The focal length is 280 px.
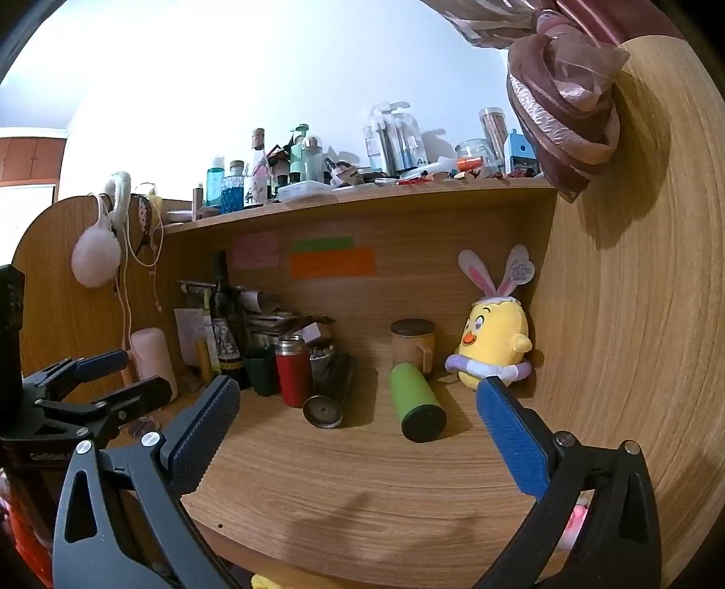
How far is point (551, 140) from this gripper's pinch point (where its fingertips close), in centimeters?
21.8

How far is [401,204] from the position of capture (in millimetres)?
445

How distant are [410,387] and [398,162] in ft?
1.403

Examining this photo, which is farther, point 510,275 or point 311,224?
point 311,224

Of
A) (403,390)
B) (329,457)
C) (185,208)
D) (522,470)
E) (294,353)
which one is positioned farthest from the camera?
(185,208)

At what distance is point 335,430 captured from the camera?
41.1cm

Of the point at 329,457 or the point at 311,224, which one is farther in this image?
the point at 311,224

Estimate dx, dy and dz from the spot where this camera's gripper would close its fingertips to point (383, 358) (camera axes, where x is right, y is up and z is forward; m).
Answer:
(0.059, -0.097, 0.519)

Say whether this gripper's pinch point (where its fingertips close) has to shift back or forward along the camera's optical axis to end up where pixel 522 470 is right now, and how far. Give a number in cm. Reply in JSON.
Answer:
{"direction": "back", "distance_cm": 6.4}

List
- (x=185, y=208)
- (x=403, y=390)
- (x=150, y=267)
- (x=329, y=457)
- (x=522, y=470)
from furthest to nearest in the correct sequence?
(x=185, y=208) → (x=150, y=267) → (x=403, y=390) → (x=329, y=457) → (x=522, y=470)

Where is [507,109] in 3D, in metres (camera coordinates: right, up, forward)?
(0.349, 0.447, 0.468)

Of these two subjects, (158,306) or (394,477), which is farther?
(158,306)

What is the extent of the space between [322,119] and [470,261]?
487mm

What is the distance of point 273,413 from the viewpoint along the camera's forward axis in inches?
18.14

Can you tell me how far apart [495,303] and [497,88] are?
0.519 m

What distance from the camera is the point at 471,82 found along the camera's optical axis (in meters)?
0.473

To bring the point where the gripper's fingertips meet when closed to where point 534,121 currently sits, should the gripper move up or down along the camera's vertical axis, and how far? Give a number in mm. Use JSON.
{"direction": "up", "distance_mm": 178}

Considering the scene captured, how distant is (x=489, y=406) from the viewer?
0.096 m

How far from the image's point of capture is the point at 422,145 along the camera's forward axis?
499 mm

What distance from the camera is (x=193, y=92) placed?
0.652 m

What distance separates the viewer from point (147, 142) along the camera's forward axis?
2.422ft

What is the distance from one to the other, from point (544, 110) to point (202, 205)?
600mm

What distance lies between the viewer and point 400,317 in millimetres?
619

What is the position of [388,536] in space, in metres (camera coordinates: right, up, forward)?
(0.031, -0.236, 0.207)

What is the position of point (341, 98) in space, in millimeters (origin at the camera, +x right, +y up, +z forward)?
(-40, 506, 560)

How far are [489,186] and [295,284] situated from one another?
49.1 cm

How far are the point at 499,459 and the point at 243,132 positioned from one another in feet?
3.035
